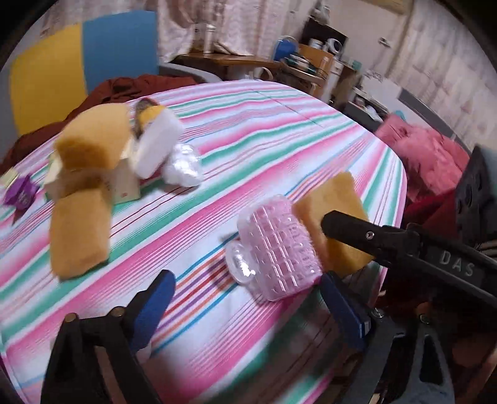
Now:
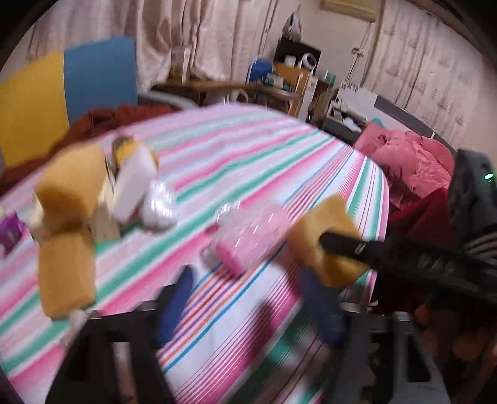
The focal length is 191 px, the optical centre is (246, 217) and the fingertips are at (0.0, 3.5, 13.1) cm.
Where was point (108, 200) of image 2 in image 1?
[130, 159]
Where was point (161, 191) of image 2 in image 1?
[186, 153]
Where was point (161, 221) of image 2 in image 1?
[185, 181]
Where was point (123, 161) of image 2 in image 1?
[146, 124]
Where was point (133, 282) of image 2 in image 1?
[150, 242]
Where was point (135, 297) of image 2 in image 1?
[150, 257]
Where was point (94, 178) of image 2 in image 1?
[119, 135]
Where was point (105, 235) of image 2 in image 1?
[124, 194]
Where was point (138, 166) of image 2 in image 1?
[163, 126]
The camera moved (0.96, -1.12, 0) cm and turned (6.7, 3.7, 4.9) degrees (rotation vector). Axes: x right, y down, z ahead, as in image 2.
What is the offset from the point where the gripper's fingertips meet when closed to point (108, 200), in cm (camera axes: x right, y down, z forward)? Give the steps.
In image 1: (130, 159)
Lens distortion: too large to triangulate
Depth ~ 13.3 cm
Right of the camera ~ -11.9 cm
Down from the camera ~ -1.4 cm
From the fingertips = (right, down, depth) - fingertips = (-11.9, -1.4, 13.3) - (0.0, 3.5, 13.1) = (-11.9, -4.9, 0.2) cm
Between the fingers? no
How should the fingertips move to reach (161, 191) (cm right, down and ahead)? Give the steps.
In image 1: (186, 153)
Lens distortion: small
With the camera's turn undone = (186, 153) rotated by (-6.7, -3.7, -4.9) degrees = (170, 182)
Disparity in x = 170 - 161 = 9 px, too small to triangulate
Depth ~ 17.4 cm
Right of the camera ~ -8.4 cm
Down from the camera ~ -2.5 cm
From the fingertips = (right, down, depth) - fingertips = (-8.4, -2.5, 17.4) - (0.0, 3.5, 13.1) = (-8.4, -6.0, 4.3) cm
Between the fingers? no
